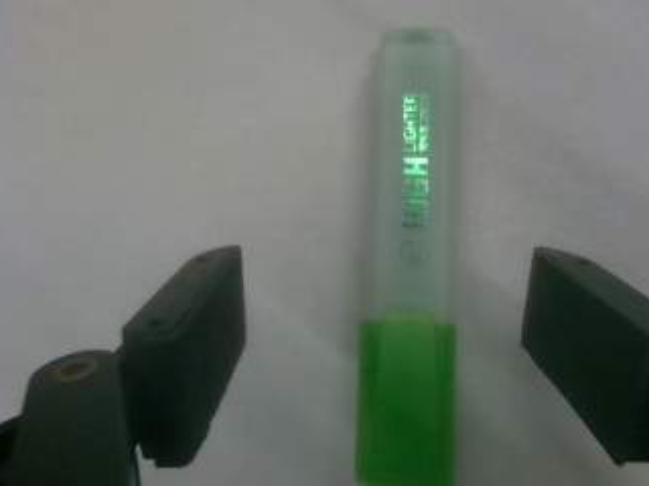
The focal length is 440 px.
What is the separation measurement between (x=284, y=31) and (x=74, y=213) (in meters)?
0.09

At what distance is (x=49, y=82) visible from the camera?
15.4cm

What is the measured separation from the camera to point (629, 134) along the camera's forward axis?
0.12 metres

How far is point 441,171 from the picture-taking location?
0.370 ft

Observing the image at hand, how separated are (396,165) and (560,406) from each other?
77 millimetres

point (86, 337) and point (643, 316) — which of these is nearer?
point (643, 316)

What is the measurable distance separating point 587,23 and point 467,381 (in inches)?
4.46

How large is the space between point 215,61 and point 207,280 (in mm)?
93

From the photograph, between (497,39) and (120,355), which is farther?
(497,39)

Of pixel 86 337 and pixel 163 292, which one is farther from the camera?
pixel 86 337

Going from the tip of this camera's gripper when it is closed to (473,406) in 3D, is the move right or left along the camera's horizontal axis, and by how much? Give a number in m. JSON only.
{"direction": "right", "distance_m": 0.026}

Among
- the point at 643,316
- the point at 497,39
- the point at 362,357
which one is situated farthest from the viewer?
the point at 497,39

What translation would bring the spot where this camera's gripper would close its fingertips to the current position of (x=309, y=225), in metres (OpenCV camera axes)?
(-0.018, -0.012, 0.020)

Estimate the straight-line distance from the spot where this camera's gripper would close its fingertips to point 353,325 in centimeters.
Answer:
2.2

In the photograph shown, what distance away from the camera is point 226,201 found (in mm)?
137

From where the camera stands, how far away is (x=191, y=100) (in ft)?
0.47

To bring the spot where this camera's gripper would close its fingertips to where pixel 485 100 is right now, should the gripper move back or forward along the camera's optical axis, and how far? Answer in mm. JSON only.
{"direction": "forward", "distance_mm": 19}

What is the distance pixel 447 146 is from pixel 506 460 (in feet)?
0.28

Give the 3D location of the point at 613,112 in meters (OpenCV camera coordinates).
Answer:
(0.084, -0.038, 0.124)

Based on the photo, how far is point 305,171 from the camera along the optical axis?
13.5 centimetres

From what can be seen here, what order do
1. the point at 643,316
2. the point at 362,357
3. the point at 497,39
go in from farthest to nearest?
the point at 497,39 > the point at 362,357 > the point at 643,316

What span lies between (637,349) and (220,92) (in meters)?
0.13

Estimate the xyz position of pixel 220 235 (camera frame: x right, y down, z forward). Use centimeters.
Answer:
(-3.2, -0.2, 13.6)

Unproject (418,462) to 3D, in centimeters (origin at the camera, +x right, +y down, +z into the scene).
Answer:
(2.2, 5.1, 10.2)

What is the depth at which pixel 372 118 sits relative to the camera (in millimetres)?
135

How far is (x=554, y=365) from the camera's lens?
0.08 metres

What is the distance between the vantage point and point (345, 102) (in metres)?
0.14
